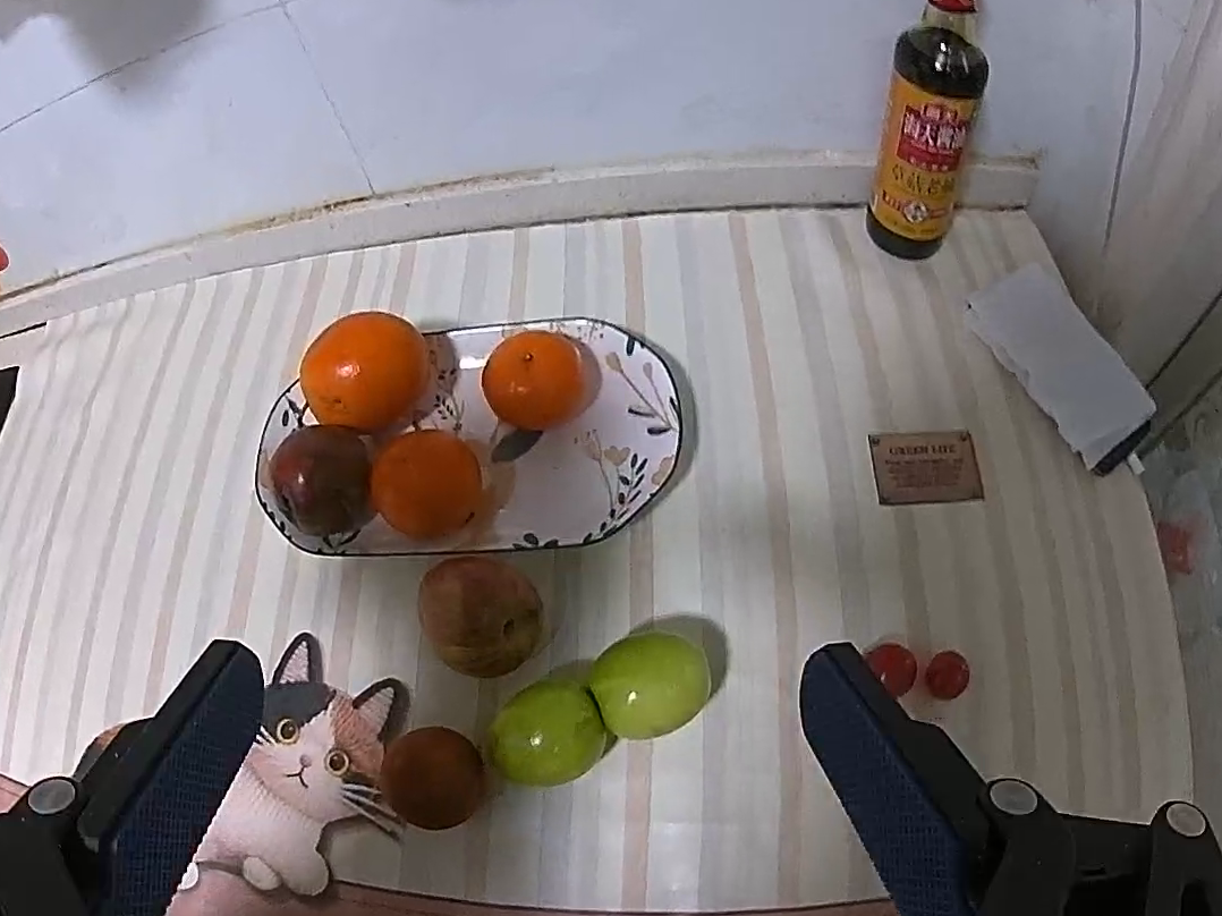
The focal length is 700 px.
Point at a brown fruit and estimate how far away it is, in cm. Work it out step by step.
Location: (480, 607)
Endpoints: (419, 617), (543, 617)
Size in pixels = 543 - 419 = 124 px
Physical size ≈ 6.4 cm
Distance = focal length * physical size / size in pixels = 700 * 6.4 / 124 = 36.1 cm
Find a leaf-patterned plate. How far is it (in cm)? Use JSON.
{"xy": [575, 484], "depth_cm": 41.7}
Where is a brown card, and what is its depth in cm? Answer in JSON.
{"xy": [915, 464], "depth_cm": 38.6}
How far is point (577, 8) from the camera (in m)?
0.375
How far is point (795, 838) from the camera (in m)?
0.307
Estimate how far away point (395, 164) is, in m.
0.498
